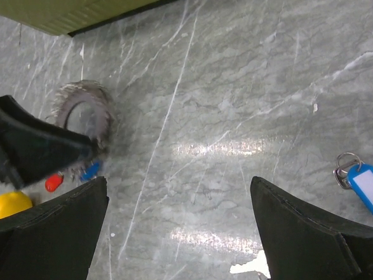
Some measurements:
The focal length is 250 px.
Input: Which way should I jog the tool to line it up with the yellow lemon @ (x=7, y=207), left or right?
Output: left
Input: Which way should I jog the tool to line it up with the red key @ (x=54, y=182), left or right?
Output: left
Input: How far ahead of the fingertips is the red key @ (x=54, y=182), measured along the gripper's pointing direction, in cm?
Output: ~14 cm
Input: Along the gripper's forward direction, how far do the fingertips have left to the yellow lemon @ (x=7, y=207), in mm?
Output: ~107 mm
